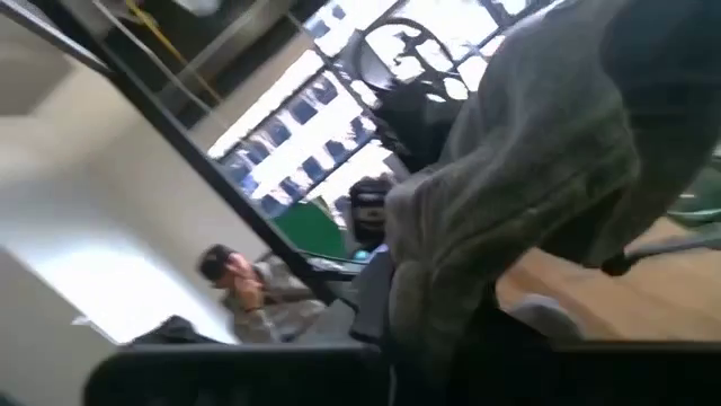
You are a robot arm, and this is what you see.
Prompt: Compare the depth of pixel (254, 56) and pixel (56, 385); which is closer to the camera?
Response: Pixel (56, 385)

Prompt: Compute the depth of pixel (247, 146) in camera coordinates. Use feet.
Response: About 12.0 ft

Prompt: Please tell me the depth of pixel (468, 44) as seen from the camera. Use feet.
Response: About 11.2 ft

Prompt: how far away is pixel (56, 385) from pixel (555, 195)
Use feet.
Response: About 11.0 ft

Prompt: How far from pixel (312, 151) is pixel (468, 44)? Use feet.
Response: About 5.9 ft

